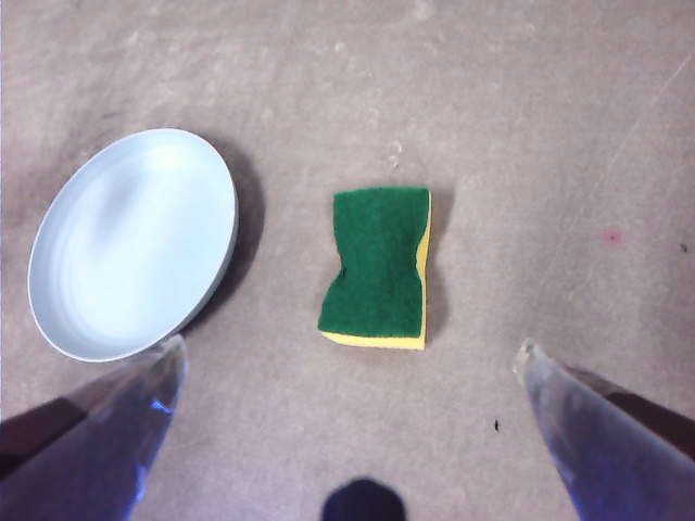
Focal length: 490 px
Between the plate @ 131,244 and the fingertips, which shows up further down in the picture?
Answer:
The fingertips
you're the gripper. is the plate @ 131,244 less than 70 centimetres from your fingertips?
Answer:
Yep
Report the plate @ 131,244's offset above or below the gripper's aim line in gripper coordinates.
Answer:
Down by 6.6 centimetres
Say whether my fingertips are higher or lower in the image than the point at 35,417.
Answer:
Higher
